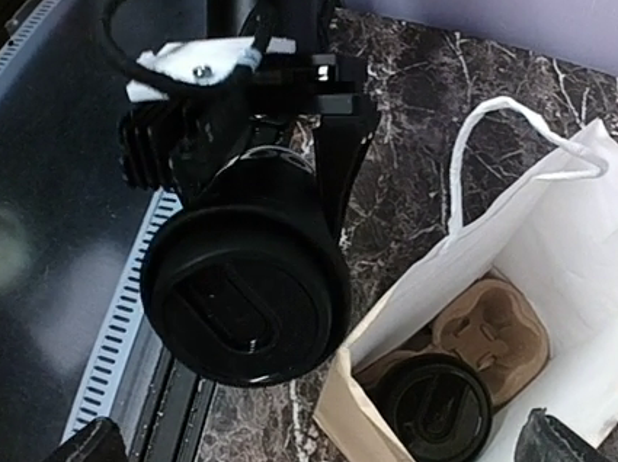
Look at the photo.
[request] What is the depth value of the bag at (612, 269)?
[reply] 29.8 centimetres
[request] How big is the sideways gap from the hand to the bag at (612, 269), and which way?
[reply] 19.7 centimetres right
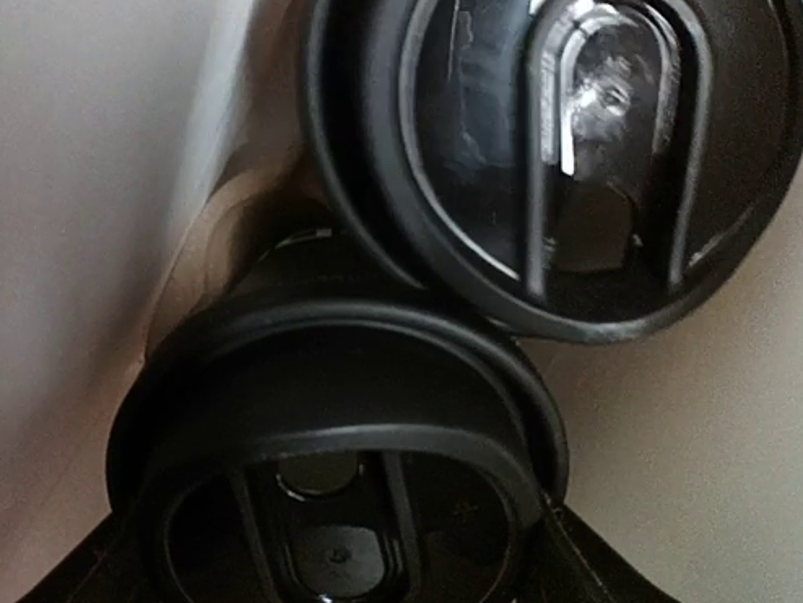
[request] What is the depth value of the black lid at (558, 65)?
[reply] 8.2 centimetres
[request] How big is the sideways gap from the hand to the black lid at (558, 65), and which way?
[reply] 3.5 centimetres right
